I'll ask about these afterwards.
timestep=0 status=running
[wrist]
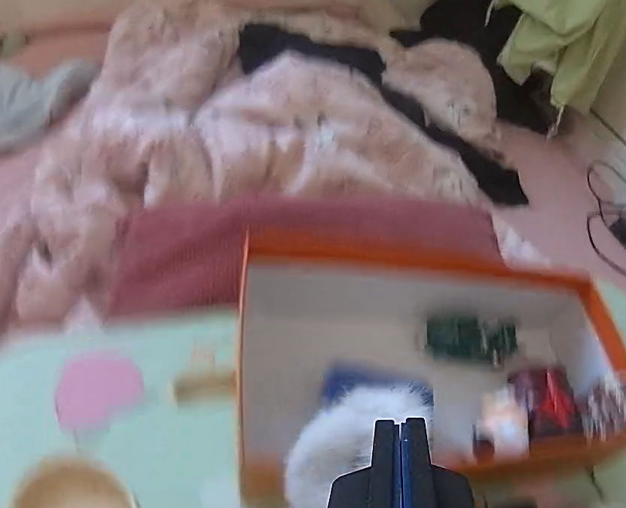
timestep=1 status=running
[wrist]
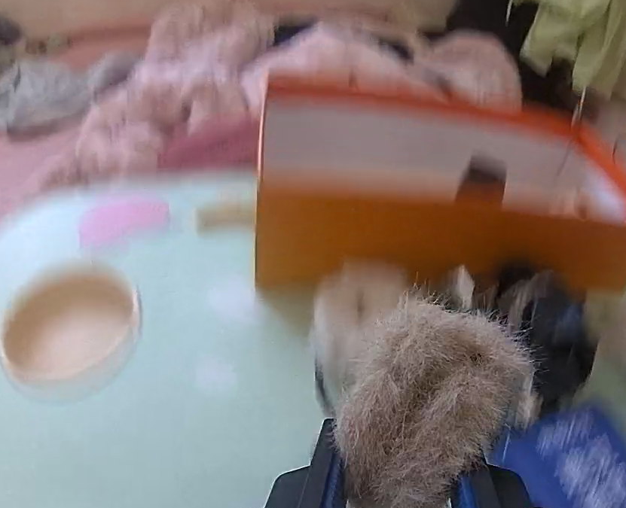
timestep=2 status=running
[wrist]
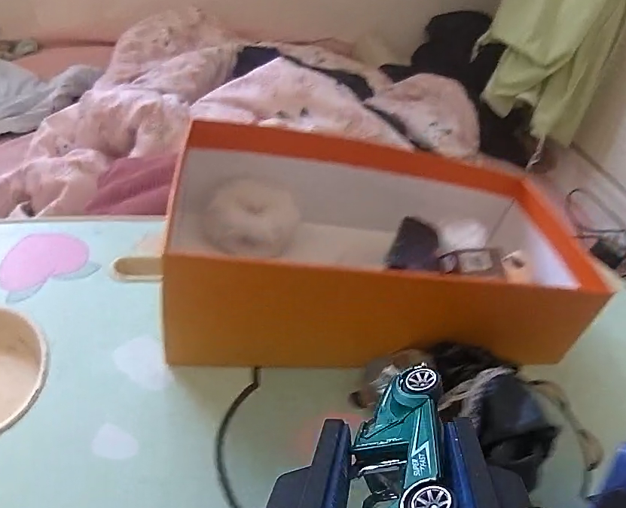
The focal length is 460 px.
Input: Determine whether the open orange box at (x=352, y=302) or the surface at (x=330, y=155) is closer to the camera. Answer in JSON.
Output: {"result": "open orange box at (x=352, y=302)"}
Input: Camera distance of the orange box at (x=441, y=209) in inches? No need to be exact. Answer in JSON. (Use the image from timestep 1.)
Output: {"result_in": 8}
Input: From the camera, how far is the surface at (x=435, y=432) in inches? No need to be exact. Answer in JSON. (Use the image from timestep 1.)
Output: {"result_in": 4}
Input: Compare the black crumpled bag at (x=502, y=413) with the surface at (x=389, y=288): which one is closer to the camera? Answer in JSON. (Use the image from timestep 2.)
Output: {"result": "black crumpled bag at (x=502, y=413)"}
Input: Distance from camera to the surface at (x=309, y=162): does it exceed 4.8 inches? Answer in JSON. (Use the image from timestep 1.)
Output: {"result": true}
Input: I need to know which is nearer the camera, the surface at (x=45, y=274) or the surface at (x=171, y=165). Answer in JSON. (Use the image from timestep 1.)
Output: {"result": "surface at (x=45, y=274)"}
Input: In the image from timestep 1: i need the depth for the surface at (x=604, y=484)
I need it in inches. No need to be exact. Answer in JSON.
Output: {"result_in": 5}
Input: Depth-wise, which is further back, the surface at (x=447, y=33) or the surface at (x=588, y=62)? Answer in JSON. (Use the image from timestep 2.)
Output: {"result": "surface at (x=447, y=33)"}
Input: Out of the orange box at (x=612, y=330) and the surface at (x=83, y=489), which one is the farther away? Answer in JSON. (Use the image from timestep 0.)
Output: {"result": "orange box at (x=612, y=330)"}
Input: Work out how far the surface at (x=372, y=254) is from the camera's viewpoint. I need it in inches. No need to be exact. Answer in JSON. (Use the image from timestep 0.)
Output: {"result_in": 11}
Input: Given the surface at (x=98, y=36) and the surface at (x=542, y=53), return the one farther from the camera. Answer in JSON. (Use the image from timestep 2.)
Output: {"result": "surface at (x=98, y=36)"}
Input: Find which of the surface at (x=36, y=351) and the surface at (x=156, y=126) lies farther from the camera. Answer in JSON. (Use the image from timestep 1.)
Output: {"result": "surface at (x=156, y=126)"}
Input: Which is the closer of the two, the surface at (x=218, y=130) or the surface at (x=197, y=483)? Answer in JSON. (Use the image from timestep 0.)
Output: {"result": "surface at (x=197, y=483)"}
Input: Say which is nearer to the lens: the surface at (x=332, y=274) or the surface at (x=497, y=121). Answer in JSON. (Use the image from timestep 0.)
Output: {"result": "surface at (x=332, y=274)"}
